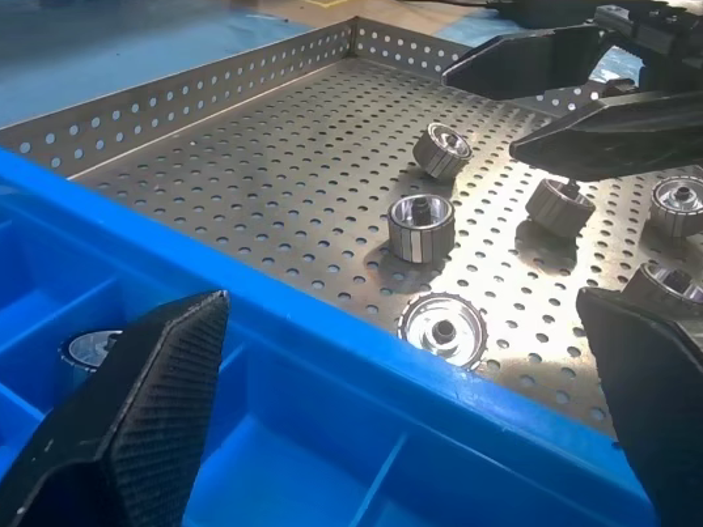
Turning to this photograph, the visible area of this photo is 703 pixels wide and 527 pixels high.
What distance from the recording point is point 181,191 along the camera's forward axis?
1.032ft

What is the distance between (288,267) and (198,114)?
0.19 meters

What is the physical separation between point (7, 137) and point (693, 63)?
32.8 cm

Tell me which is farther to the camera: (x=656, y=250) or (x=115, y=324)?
(x=656, y=250)

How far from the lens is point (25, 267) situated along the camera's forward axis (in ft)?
0.70

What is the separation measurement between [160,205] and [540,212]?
0.753ft

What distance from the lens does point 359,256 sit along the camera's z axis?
0.930ft

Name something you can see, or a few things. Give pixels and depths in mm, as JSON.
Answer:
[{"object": "blue wall", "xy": [468, 394], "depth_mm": 143}]

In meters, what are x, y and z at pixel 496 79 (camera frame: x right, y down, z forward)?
(0.068, -0.087, 0.244)

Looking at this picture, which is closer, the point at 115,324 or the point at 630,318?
the point at 630,318

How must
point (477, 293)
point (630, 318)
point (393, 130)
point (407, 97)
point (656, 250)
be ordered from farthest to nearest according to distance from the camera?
1. point (407, 97)
2. point (393, 130)
3. point (656, 250)
4. point (477, 293)
5. point (630, 318)

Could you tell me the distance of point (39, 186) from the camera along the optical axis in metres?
0.20

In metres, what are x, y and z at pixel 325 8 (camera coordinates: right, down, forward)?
(-0.036, -0.350, 0.702)

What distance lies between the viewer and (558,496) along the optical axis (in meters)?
0.14

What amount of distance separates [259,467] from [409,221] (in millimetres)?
158

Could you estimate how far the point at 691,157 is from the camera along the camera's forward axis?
0.640 ft

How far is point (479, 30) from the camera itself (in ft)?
2.31

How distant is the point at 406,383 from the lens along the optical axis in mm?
146
